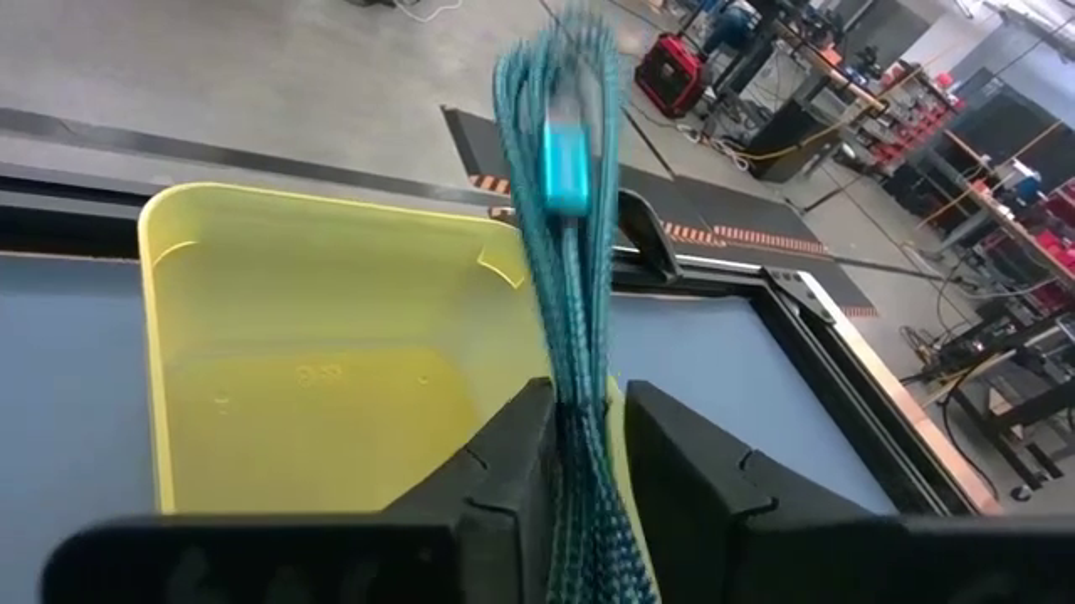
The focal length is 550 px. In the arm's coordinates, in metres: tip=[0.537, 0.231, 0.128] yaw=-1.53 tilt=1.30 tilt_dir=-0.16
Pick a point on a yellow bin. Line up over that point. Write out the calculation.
Yellow bin: pixel (341, 311)
Where the gripper would land: (592, 401)
Gap right in the image ≈ -0.045 m
Gap up in the image ≈ 0.086 m
Image right, in the arm's axes = (cos(yaw), sin(yaw)) = (cos(-1.53), sin(-1.53)) = (0.041, -0.999)
Image up, in the arm's axes = (-sin(yaw), cos(yaw)) = (0.999, 0.041)
Move = gap right × image right + gap up × image up = -0.045 × (0.041, -0.999) + 0.086 × (0.999, 0.041) = (0.084, 0.048) m
Target = tip + move = (0.537, 0.231) + (0.084, 0.048) = (0.621, 0.279) m
Distance to move = √(0.084² + 0.048²) = 0.097 m
Lined up already (within 0.02 m)? 0.097 ≥ 0.02, so no
